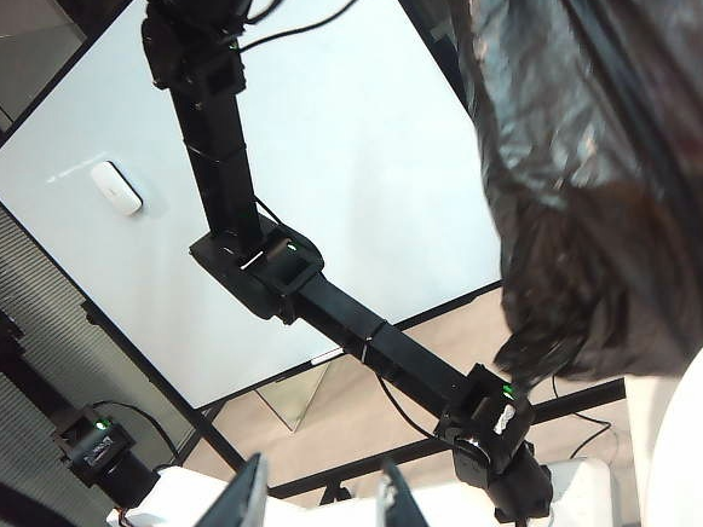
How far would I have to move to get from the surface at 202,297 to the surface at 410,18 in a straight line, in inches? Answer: 31.7 in.
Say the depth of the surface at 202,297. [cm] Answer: 135.4 cm.
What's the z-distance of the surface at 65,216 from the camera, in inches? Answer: 54.6 in.
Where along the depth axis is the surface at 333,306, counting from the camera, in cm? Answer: 53.3 cm.
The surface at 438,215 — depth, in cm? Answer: 104.5 cm.
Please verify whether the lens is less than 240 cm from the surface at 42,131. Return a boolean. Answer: True
